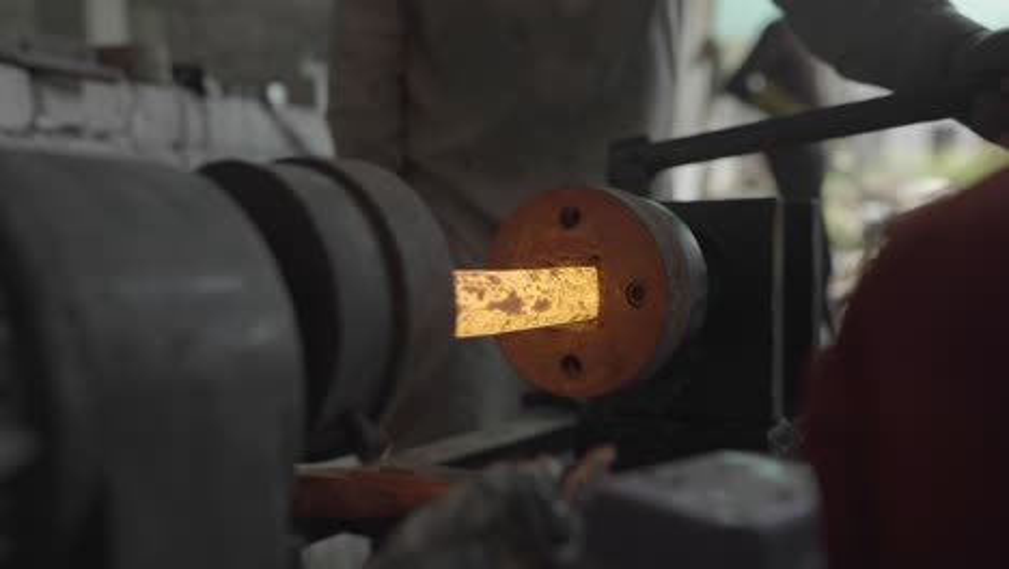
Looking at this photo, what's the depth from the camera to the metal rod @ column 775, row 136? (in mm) About 1537 millimetres.
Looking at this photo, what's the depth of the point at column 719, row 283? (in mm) About 1465 millimetres.
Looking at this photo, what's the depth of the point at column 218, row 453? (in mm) About 920 millimetres.
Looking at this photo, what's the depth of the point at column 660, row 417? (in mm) About 1481 millimetres.
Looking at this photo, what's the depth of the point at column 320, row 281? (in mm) About 1025 millimetres.
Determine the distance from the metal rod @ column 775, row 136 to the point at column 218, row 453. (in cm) About 79.9 centimetres.
